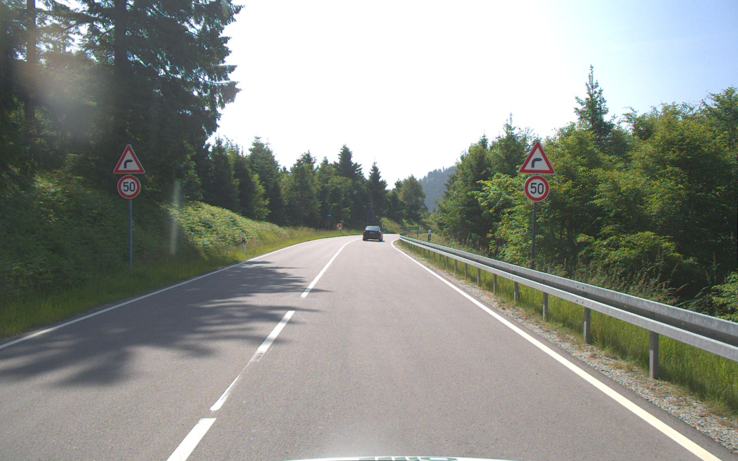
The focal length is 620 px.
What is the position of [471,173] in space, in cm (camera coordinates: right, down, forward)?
(736, -388, 4735)

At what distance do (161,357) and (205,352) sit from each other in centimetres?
51

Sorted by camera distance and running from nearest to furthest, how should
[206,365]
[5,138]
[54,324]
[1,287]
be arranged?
[206,365], [54,324], [1,287], [5,138]

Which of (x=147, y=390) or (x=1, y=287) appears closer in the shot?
(x=147, y=390)

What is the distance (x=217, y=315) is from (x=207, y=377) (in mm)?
4319

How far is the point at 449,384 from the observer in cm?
603

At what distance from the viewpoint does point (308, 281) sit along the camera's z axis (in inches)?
634

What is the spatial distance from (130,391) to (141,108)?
23.9m

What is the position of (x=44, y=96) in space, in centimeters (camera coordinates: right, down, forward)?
(-1020, -384, 1916)

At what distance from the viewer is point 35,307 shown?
37.0ft

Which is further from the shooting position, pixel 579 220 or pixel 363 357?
pixel 579 220

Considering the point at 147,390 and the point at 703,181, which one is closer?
the point at 147,390

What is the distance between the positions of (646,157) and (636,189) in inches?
48.5

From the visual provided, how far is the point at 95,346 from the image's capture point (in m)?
8.12

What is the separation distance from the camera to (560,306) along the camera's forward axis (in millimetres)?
10835

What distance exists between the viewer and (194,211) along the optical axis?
33060mm

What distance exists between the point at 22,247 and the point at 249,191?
1698 inches

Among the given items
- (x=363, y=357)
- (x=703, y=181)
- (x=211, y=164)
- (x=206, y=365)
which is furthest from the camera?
(x=211, y=164)

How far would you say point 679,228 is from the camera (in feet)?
64.0

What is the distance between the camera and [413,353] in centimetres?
745

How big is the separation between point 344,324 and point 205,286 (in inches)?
284

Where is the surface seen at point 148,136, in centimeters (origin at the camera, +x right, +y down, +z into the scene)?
(-1030, -393, 2828)

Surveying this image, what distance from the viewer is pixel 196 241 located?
2935 cm
